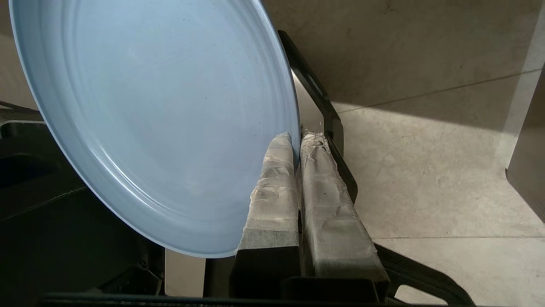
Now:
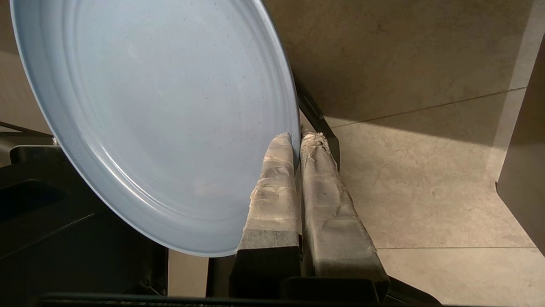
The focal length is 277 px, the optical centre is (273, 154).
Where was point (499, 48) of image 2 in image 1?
[514, 28]
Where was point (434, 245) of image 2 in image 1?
[439, 234]
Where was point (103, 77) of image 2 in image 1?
[91, 28]
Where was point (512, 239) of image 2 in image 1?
[521, 228]
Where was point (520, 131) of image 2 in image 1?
[534, 114]
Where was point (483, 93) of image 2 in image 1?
[494, 75]
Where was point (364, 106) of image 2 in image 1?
[370, 91]
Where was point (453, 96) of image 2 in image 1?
[462, 79]
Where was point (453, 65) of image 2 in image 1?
[464, 46]
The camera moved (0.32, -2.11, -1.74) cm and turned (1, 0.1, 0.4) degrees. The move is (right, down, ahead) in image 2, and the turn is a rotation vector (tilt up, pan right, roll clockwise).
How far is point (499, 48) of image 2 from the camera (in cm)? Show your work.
Same point in image 1: (514, 28)
Lens distortion: small
Without the rotation = (514, 28) rotated by (-1, -0.1, -0.4) degrees = (510, 32)
Disparity in y = 32 - 48 = -16 px
Pixels from centre = 32 - 154 = -122 px
Depth = (focal length × move down - pixels from centre × move ahead) / disparity = (277 × (-2.11) - (-122) × (-1.74)) / (-16) = (-584.47 - 212.28) / (-16) = -796.75 / (-16) = 49.8 cm
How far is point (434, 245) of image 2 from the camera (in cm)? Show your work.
Same point in image 1: (439, 234)
Lens distortion: small
Without the rotation = (439, 234) rotated by (-1, -0.1, -0.4) degrees = (440, 238)
Disparity in y = 238 - 245 = -7 px, too small to triangulate
Depth by eye ≈ 65.7 cm
